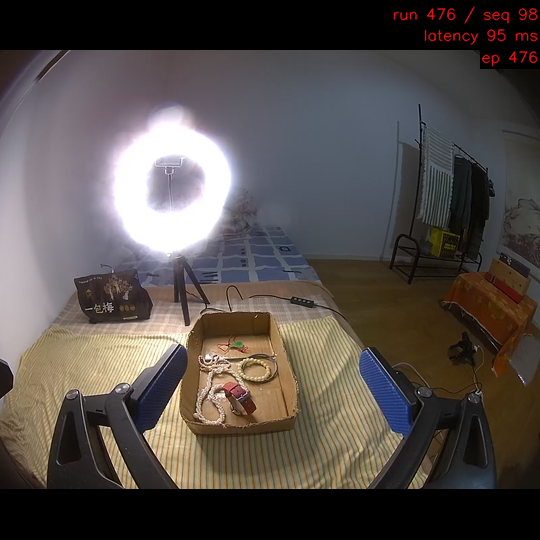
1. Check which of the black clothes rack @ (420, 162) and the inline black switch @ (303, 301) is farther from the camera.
the black clothes rack
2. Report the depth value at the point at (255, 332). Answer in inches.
approximately 18.8 inches
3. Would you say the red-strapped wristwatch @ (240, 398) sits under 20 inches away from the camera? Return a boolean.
true
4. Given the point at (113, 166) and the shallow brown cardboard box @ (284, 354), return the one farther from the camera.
the point at (113, 166)
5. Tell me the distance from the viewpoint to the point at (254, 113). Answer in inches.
approximately 49.5 inches
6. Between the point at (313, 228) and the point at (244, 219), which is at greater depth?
the point at (313, 228)
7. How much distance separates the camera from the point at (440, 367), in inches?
approximately 27.9 inches
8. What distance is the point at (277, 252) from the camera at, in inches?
approximately 43.1 inches
